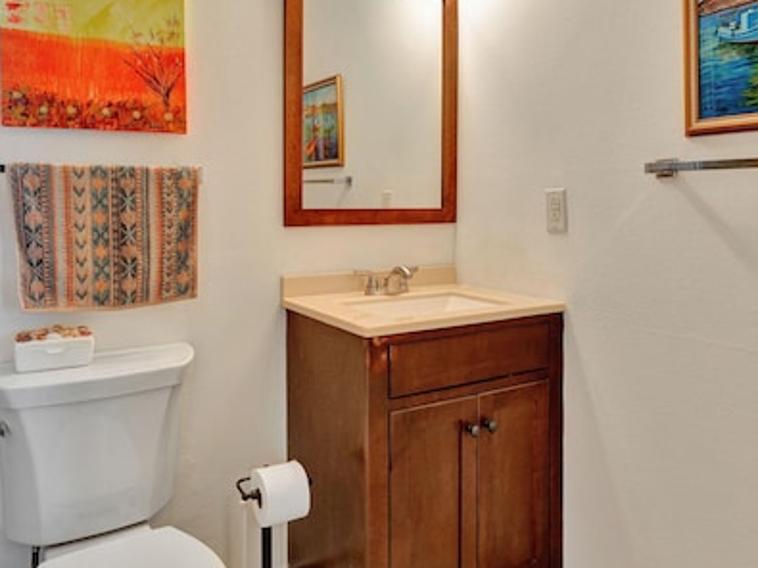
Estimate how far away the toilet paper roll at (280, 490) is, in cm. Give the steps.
Endpoints: (279, 463), (279, 525)
Actual span ≈ 14.5 cm
Span in the image = 525 − 463 = 62 px
Focal length ≈ 620 px
Distance from the camera = focal length × actual span ÷ span in the image = 620 × 14.5 ÷ 62 = 145.0 cm
